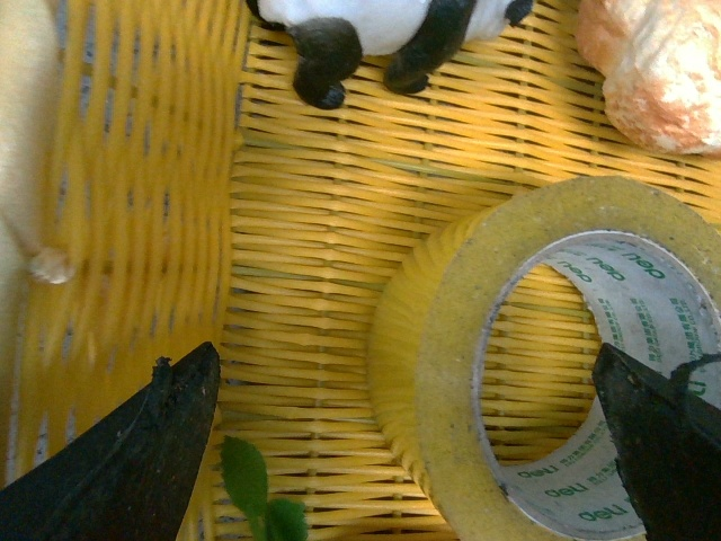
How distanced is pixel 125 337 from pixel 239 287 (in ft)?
0.15

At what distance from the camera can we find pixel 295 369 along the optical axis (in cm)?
14.9

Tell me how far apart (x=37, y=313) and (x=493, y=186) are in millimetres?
145

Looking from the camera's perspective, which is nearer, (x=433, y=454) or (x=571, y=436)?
(x=433, y=454)

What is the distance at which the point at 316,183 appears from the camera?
15.4 cm

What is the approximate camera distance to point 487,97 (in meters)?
0.17

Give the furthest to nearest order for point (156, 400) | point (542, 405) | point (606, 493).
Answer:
point (542, 405), point (606, 493), point (156, 400)

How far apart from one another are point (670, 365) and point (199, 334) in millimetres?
150

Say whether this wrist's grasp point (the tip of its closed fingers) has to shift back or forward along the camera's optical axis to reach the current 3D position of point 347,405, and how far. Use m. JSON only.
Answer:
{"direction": "forward", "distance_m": 0.052}

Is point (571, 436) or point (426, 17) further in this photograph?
point (571, 436)

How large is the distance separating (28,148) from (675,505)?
132 mm

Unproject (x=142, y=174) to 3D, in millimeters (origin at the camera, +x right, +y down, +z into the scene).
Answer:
(-53, -25, 109)

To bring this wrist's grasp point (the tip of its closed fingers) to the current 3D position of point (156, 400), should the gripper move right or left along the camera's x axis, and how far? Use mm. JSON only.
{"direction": "left", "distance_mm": 46}

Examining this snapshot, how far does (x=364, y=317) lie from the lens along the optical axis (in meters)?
0.16

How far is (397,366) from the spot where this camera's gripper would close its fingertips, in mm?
20

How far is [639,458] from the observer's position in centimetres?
8.7

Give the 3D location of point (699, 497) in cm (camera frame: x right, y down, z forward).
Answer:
(5.6, 3.6, 7.4)

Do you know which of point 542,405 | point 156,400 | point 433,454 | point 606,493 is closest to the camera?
point 156,400

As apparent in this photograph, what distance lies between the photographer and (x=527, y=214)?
11.5 centimetres

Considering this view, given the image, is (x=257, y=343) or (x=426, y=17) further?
(x=257, y=343)

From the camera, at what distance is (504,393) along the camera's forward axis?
164mm

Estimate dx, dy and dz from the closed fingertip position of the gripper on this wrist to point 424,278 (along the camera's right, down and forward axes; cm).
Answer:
(0.7, -1.8, 2.0)

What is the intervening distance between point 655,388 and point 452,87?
12.5 cm

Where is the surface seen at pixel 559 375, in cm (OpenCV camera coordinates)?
(7.6, 3.8, 17.1)

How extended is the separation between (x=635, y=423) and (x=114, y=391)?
11.2 centimetres

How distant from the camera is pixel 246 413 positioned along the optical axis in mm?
145

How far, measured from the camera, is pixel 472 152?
16.7 cm
